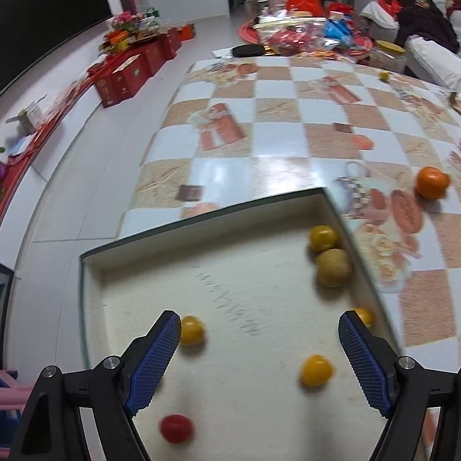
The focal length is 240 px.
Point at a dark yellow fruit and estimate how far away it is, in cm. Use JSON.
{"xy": [323, 237], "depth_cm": 17.6}
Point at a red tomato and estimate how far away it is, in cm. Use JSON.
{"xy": [176, 429], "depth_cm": 11.8}
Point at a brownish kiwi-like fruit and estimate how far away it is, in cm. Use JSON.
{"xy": [333, 267], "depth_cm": 16.4}
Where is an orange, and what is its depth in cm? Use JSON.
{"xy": [431, 182], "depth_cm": 19.4}
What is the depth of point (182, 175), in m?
0.234
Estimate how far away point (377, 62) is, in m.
0.572
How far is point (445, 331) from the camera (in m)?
0.158
